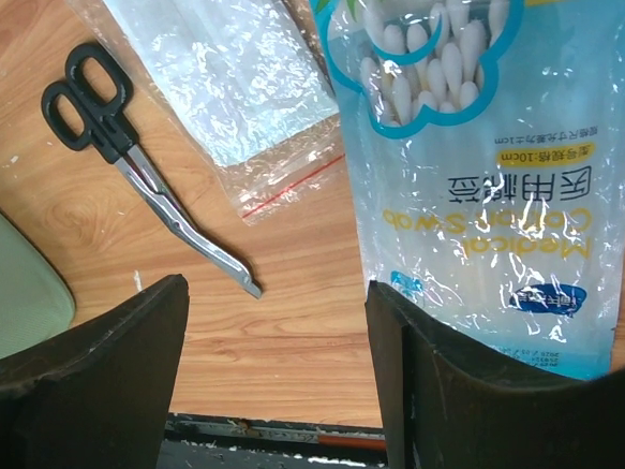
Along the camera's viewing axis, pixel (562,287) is 16.4 centimeters out.
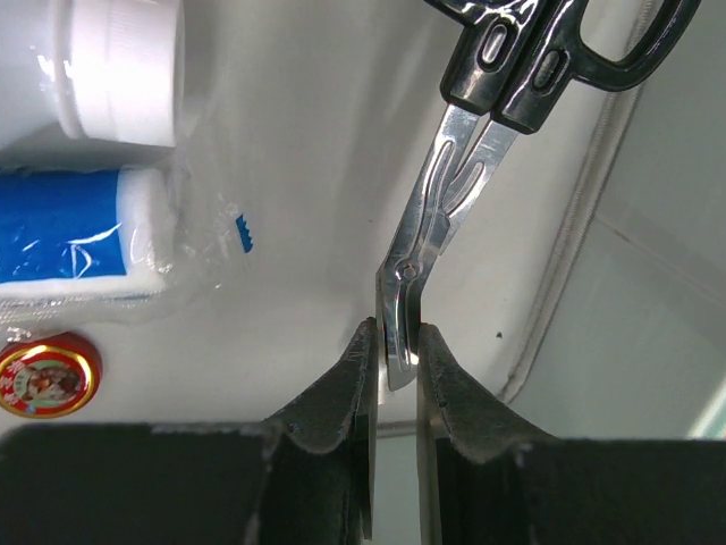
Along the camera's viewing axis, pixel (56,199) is 10.7 centimeters out.
